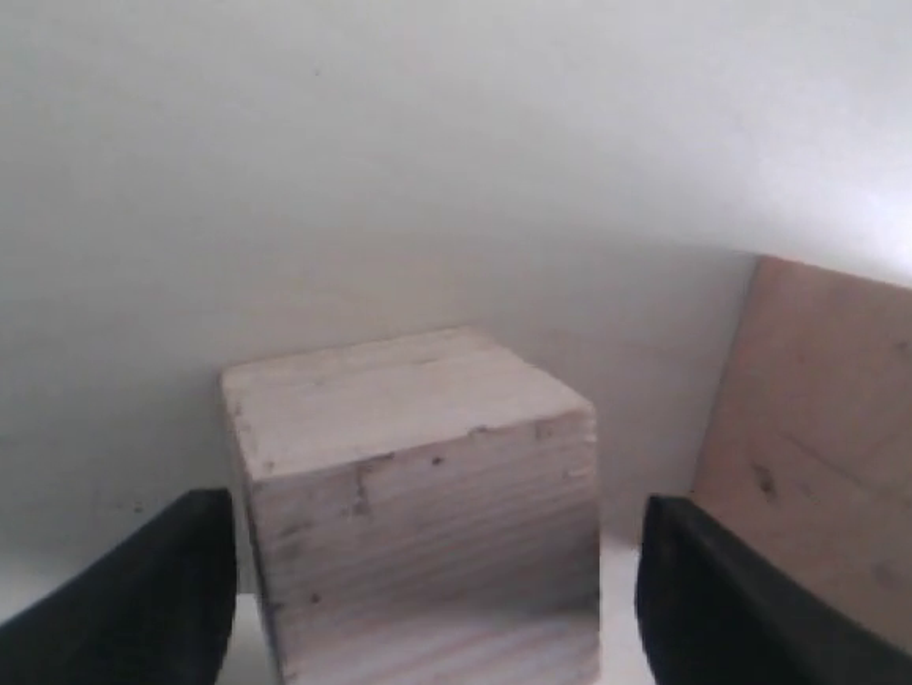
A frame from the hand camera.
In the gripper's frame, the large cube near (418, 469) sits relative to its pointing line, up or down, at 1.8 cm up.
